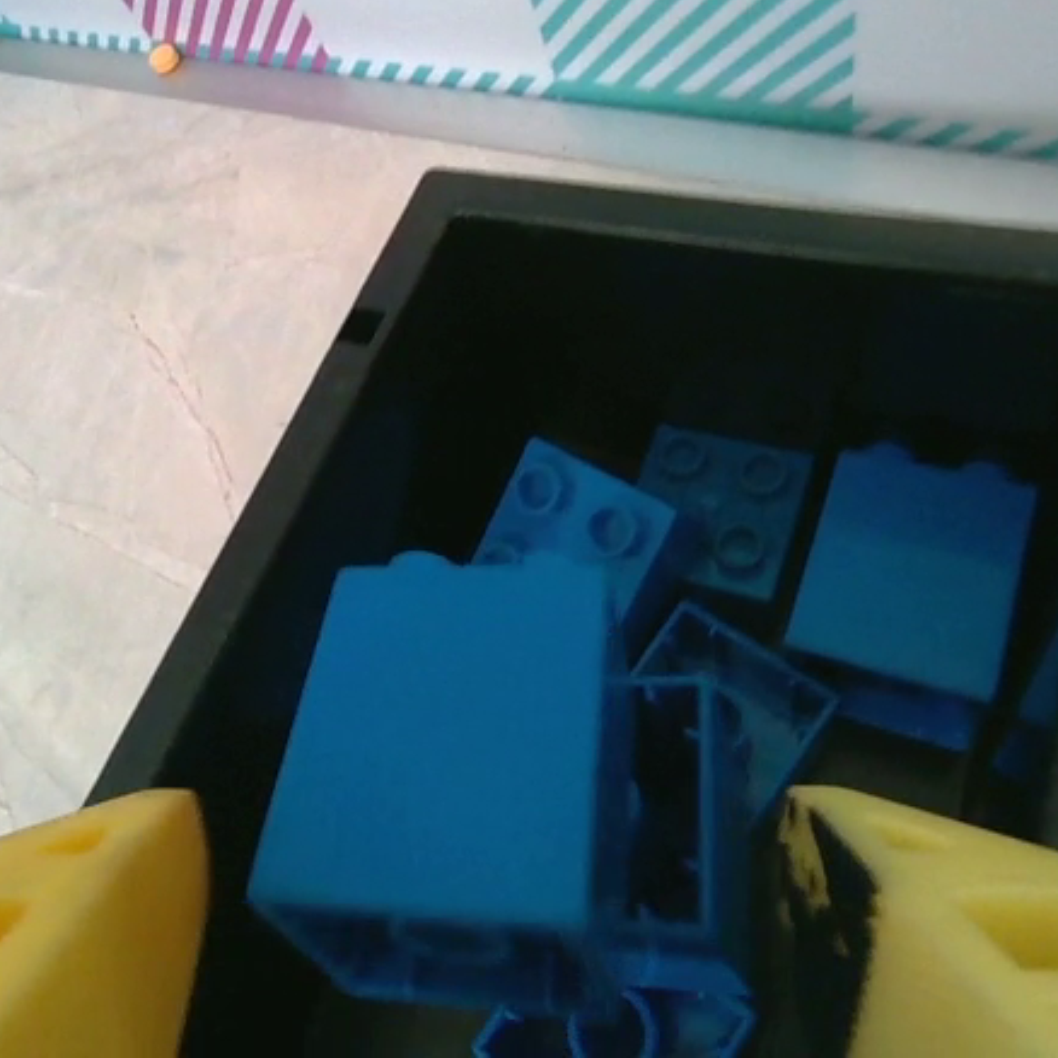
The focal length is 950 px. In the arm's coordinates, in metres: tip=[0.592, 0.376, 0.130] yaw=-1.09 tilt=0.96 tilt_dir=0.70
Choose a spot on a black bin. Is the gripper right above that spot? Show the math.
Black bin: pixel (293, 527)
Spot straight below the gripper: (650, 895)
Gap right in the image ≈ -0.037 m
Gap up in the image ≈ 0.048 m
Image right, in the arm's axes = (cos(yaw), sin(yaw)) = (cos(-1.09), sin(-1.09)) = (0.462, -0.887)
Image up, in the arm's axes = (-sin(yaw), cos(yaw)) = (0.887, 0.462)
Move = gap right × image right + gap up × image up = -0.037 × (0.462, -0.887) + 0.048 × (0.887, 0.462) = (0.025, 0.055) m
New position = tip + move = (0.592, 0.376) + (0.025, 0.055) = (0.617, 0.431) m
Distance to move = √(0.025² + 0.055²) = 0.060 m
Lined up (within 0.02 m)? 0.060 ≥ 0.02, so no
